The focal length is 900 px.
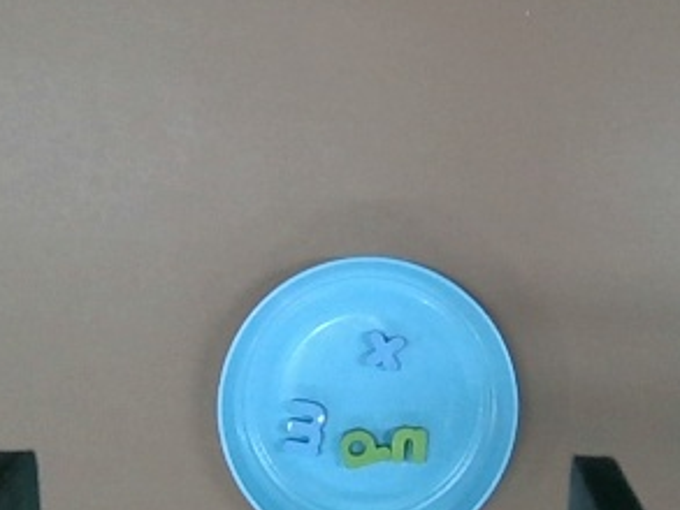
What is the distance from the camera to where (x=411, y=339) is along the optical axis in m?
0.629

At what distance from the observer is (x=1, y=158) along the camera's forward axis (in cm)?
62.6

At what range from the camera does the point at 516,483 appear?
0.639m

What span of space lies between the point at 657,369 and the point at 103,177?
16.20 inches

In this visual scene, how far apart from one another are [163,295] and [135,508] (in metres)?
0.147

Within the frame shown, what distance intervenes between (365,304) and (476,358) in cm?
8.5

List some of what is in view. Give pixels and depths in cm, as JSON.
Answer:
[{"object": "blue plate", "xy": [370, 409], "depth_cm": 63.0}]

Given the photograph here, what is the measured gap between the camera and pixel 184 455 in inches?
25.02

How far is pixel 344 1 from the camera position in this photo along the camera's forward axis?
2.052 feet

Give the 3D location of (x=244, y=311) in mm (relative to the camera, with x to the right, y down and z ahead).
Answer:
(-66, 38, 632)

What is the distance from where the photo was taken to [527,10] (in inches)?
24.72

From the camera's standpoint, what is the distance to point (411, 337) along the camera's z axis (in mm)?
629

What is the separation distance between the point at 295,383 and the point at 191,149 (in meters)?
0.177

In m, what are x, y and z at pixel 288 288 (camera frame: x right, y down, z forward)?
(-0.034, 0.021, 0.608)

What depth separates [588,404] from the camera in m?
0.637
